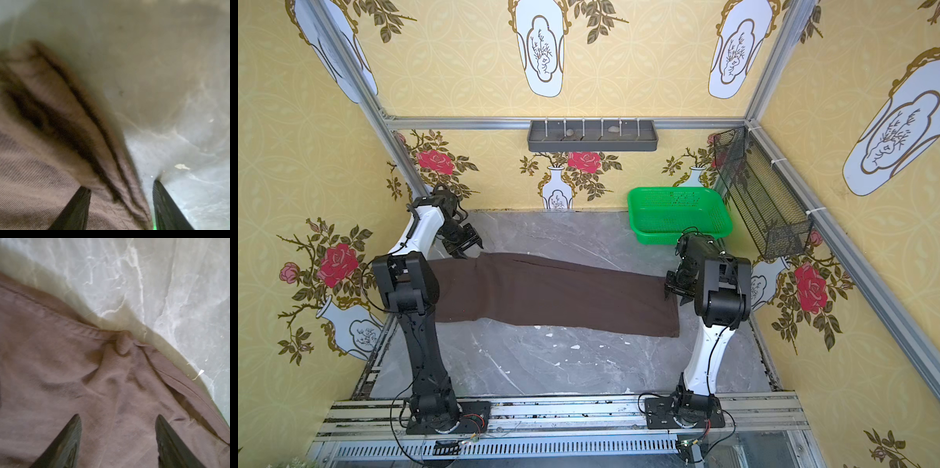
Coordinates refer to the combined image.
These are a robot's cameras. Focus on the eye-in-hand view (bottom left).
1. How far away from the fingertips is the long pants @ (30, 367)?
approx. 0.105 meters
